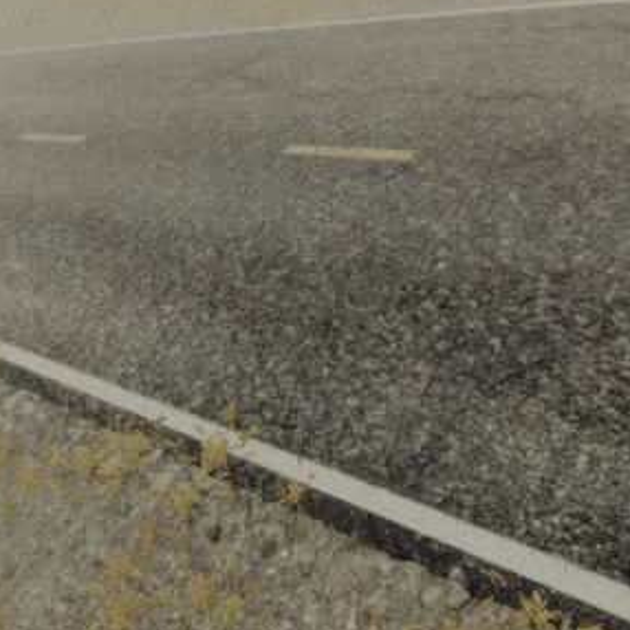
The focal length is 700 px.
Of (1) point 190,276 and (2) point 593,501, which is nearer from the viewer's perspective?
(2) point 593,501

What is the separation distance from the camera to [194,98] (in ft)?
34.6

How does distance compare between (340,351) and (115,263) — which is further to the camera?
(115,263)

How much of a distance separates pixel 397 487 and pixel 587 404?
1.39m

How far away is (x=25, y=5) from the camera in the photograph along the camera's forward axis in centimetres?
1843

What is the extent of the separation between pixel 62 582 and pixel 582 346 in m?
4.25

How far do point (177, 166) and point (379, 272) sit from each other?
12.9 ft

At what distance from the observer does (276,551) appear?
517 cm

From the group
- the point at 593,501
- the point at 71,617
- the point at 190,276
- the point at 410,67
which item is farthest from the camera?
the point at 410,67

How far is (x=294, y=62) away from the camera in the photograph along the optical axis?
1034 cm

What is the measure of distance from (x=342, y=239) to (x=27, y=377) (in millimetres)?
3533

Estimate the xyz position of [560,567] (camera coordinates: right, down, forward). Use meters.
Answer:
(1.41, 1.41, 4.35)

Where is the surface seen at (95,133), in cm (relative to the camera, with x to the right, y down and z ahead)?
(-349, -292, 1080)

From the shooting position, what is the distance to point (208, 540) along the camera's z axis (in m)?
5.44

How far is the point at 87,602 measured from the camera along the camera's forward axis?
17.8ft

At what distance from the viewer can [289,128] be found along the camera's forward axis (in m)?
8.81

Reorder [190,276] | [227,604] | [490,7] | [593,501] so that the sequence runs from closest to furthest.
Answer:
[593,501] < [227,604] < [190,276] < [490,7]

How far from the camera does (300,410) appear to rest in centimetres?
573

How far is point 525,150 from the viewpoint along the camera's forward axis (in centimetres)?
690

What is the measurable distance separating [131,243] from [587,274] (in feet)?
16.6

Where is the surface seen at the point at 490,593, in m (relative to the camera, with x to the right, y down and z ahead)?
(1.03, 1.61, 4.48)

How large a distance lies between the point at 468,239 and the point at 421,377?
4.96 feet

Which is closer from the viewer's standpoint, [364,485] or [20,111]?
[364,485]
